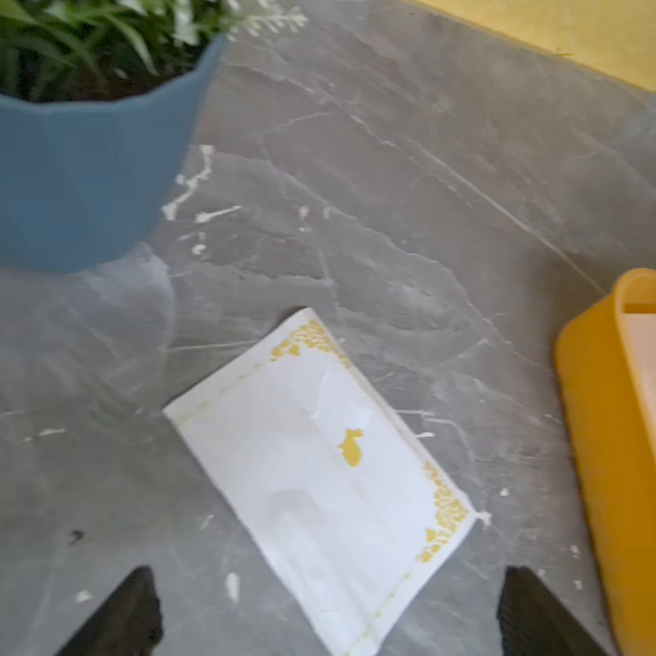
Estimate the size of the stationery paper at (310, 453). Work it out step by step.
Real span ≈ 14.2 cm
Edges: (240, 355), (414, 597)
Apparent span = √((414 − 240)² + (597 − 355)²) = 298 px
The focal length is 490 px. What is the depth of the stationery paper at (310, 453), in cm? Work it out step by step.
Distance from the camera = focal length × real span ÷ apparent span = 490 × 14.2 ÷ 298 = 23.3 cm
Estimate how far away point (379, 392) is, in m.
0.280
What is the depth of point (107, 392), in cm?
22.3
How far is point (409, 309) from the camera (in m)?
0.313
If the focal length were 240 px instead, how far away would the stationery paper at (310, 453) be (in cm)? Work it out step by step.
Distance from the camera = focal length × real span ÷ apparent span = 240 × 14.2 ÷ 298 = 11.4 cm
